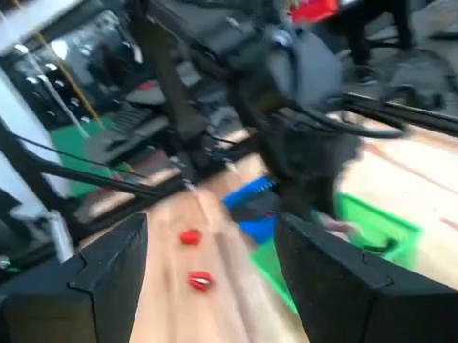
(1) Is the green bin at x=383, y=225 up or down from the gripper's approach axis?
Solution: down
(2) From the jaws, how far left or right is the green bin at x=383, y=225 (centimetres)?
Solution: right 21.2
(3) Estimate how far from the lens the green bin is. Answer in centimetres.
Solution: 34.8
